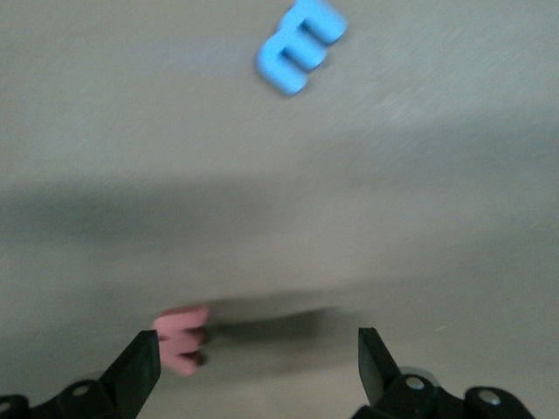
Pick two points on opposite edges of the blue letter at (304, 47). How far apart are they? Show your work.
Real size ≈ 2.4 cm
Edges: (278, 27), (322, 61)
Size in the image = √((322 - 278)² + (61 - 27)²) = 56 px
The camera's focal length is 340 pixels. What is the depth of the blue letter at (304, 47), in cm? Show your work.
Distance from the camera = focal length · real size / size in the image = 340 · 2.4 / 56 = 14.6 cm
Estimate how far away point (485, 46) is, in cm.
15.3
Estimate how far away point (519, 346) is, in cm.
18.1
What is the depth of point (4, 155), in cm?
15.8
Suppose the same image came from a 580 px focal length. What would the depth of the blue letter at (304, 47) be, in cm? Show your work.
Distance from the camera = focal length · real size / size in the image = 580 · 2.4 / 56 = 24.9 cm
